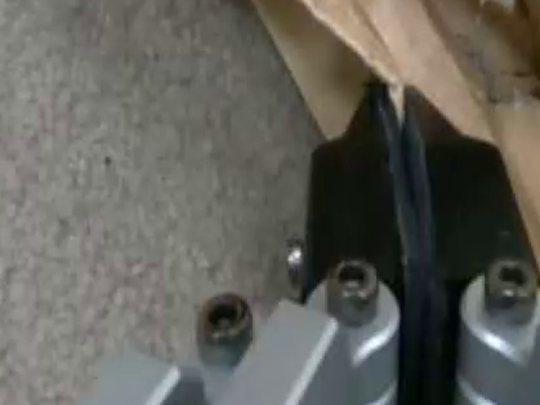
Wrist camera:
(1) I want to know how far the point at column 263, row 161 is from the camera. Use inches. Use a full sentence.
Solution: From the viewpoint of this photo, the point at column 263, row 161 is 5.5 inches away.
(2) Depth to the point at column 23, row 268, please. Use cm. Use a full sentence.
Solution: The estimated depth of the point at column 23, row 268 from the camera is 12.5 centimeters.
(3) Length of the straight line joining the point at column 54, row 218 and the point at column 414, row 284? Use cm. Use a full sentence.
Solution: Taking depth into account, the point at column 54, row 218 and the point at column 414, row 284 are 6.9 centimeters apart.
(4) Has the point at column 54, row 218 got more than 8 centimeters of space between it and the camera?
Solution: yes
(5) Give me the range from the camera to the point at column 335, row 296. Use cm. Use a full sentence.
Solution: The distance from the camera to the point at column 335, row 296 is 9.4 centimeters.
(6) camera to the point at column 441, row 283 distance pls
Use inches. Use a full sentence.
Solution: The point at column 441, row 283 sits 3.9 inches from the camera.
